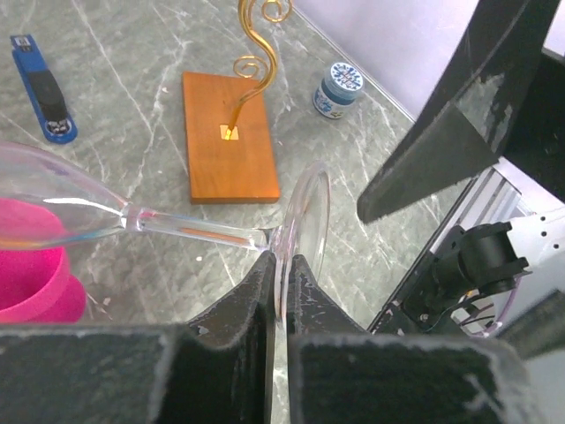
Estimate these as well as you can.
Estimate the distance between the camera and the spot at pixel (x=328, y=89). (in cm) 61.5 cm.
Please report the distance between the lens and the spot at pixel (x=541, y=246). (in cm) 42.8 cm.
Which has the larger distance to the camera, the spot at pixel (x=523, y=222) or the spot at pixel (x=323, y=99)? The spot at pixel (x=323, y=99).
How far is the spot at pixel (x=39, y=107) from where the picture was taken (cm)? 47.8 cm.
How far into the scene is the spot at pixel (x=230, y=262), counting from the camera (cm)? 49.4 cm.
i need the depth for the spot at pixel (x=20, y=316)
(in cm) 28.9 cm.
